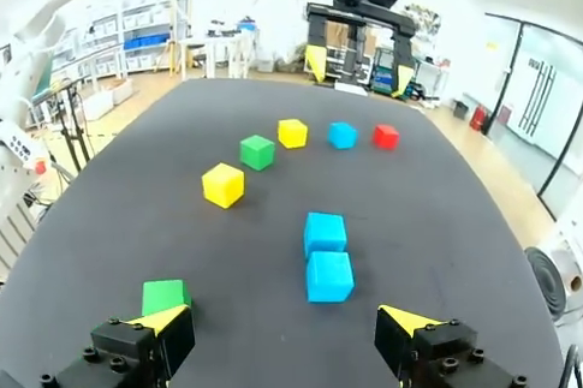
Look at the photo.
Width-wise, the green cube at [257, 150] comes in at 0.042 m.
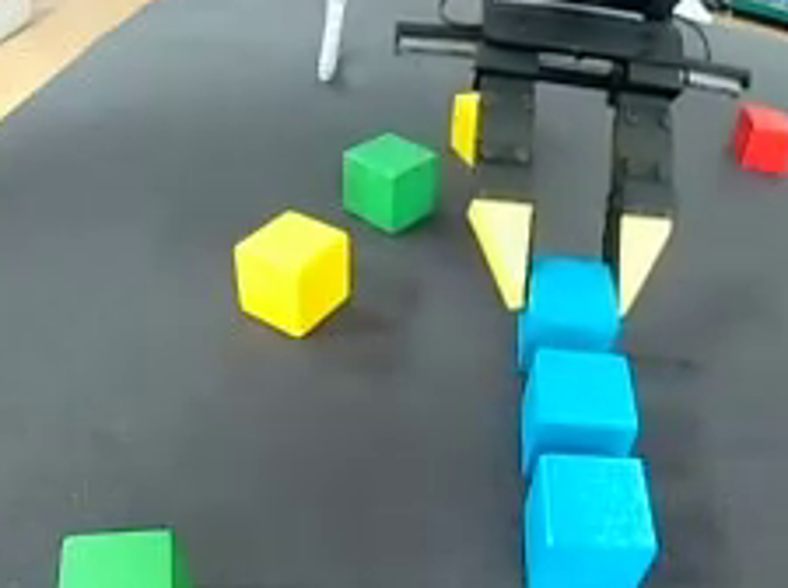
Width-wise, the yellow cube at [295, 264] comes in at 0.041 m.
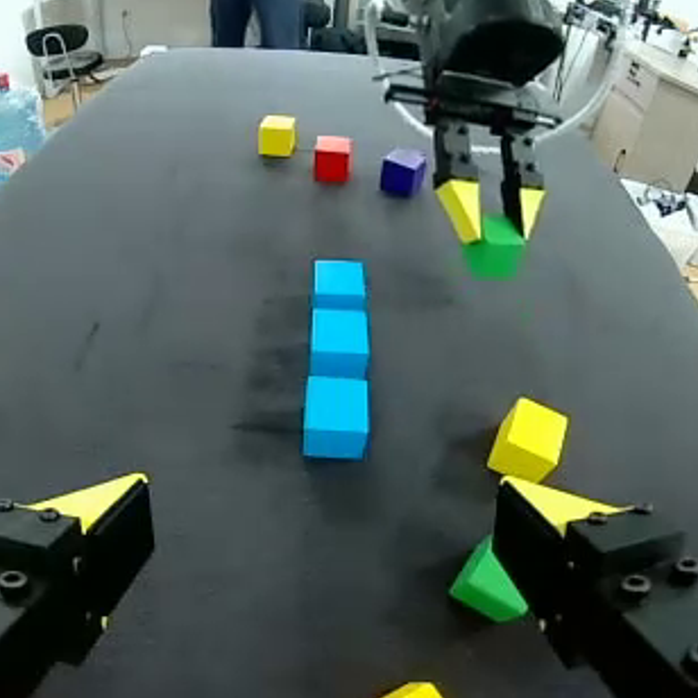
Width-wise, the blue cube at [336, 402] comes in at 0.030 m.
